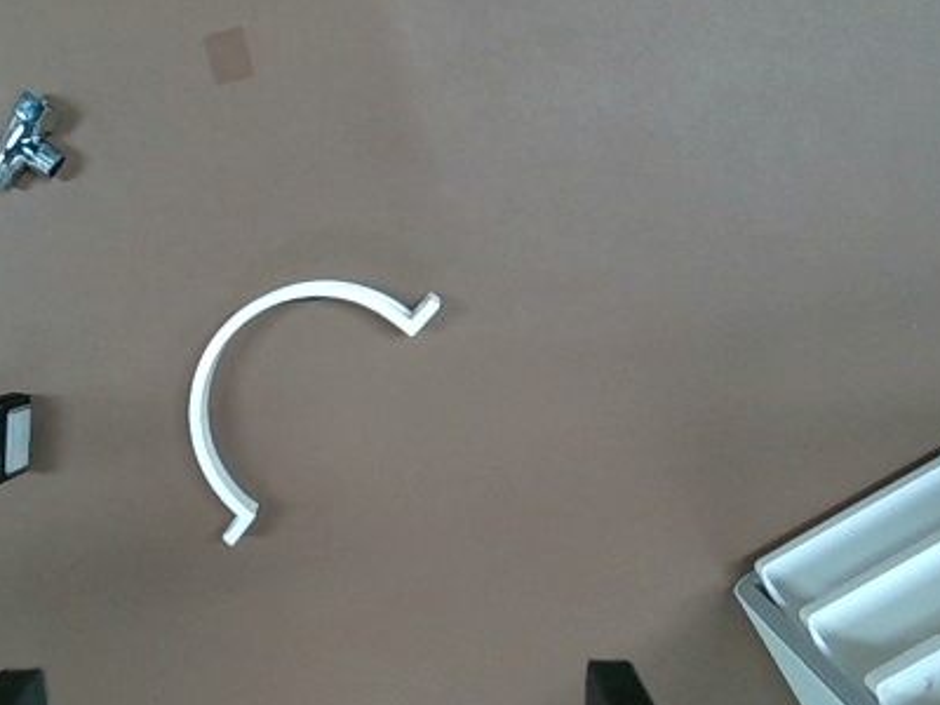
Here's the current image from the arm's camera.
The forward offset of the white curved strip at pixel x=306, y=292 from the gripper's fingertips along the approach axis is 392 millimetres.
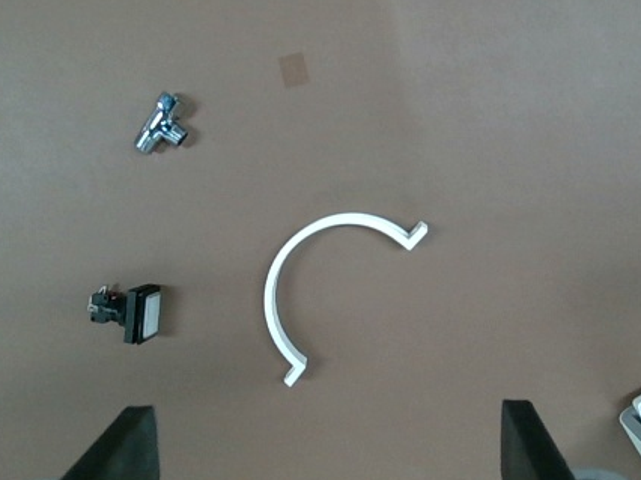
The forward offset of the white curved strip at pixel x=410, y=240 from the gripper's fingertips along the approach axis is 373 millimetres.
